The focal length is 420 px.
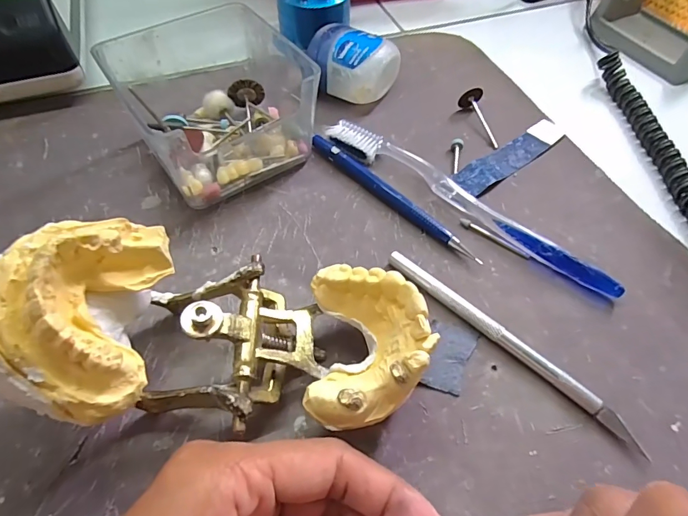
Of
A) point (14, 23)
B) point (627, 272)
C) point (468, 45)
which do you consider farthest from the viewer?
point (468, 45)

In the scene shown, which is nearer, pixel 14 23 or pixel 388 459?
pixel 388 459

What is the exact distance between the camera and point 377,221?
246 mm

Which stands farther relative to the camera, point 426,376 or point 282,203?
point 282,203

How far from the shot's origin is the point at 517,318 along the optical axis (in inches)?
8.37

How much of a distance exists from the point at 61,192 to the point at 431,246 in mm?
222

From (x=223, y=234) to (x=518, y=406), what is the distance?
0.173 metres

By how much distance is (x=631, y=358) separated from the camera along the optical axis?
7.96 inches

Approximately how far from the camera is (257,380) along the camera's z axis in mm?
176

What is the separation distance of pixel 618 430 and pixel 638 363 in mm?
38

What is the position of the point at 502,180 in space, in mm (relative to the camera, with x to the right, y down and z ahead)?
(100, -49, 265)

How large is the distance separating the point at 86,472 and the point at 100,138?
8.26 inches

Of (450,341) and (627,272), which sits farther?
(627,272)

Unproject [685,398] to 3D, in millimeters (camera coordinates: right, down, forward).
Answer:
(155, 64, 193)

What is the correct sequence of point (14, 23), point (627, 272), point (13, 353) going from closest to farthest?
point (13, 353) → point (627, 272) → point (14, 23)

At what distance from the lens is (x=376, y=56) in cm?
28.4

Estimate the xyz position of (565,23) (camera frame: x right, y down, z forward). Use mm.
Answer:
(201, -214, 386)

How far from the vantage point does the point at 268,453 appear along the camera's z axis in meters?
0.129

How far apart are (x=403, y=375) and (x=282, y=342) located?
0.061 meters

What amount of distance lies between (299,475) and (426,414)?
75mm

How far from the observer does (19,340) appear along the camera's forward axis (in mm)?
124

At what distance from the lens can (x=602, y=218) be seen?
0.250 m

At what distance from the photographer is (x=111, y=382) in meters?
0.132
